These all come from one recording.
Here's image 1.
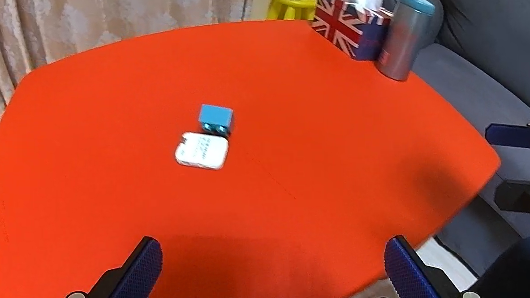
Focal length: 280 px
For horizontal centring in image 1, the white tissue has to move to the left.
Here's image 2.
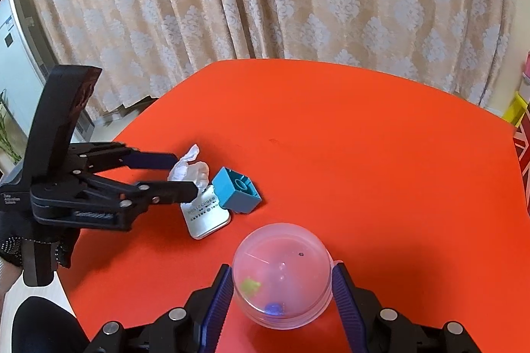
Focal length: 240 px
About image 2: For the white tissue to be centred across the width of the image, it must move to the right.
